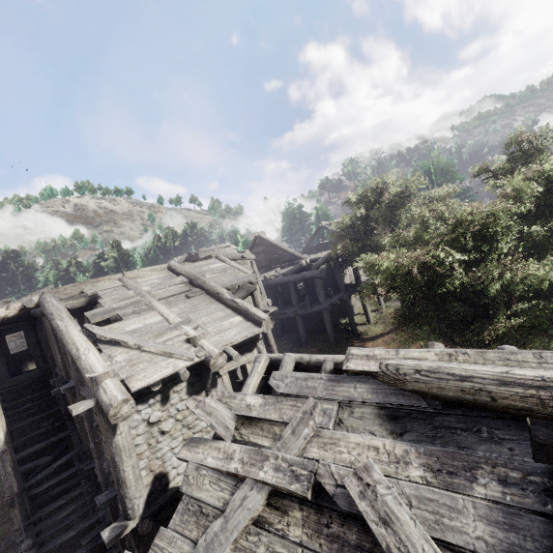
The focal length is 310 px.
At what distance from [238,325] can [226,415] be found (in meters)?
5.12

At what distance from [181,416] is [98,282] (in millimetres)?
6434

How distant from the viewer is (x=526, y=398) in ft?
8.93

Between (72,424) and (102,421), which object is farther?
(72,424)

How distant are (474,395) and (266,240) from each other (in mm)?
23531

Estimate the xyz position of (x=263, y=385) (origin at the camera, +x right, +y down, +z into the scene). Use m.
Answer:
(-0.26, 2.17, 6.09)

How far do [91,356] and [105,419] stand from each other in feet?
5.63

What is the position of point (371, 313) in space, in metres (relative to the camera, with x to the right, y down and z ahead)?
(7.67, 3.04, 24.83)

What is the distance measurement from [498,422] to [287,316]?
64.2 feet

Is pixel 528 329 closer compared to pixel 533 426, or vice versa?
pixel 533 426

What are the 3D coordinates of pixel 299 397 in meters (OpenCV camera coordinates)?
(0.33, 1.79, 4.49)

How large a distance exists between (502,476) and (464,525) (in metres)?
0.55

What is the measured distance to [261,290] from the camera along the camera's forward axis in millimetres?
17069

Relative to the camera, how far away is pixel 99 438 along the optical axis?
8658 mm

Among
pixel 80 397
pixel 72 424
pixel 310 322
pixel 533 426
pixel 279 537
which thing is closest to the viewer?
pixel 279 537

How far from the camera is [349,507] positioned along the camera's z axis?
3.04m

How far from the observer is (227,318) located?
10268 millimetres

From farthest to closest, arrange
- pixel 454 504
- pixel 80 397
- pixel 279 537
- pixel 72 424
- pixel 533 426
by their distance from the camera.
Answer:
pixel 72 424 → pixel 80 397 → pixel 533 426 → pixel 279 537 → pixel 454 504

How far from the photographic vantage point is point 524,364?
3264mm

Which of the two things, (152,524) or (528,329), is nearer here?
(152,524)

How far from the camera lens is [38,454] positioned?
17128 mm

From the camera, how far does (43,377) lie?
13.6 m

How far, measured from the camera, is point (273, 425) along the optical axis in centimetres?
436
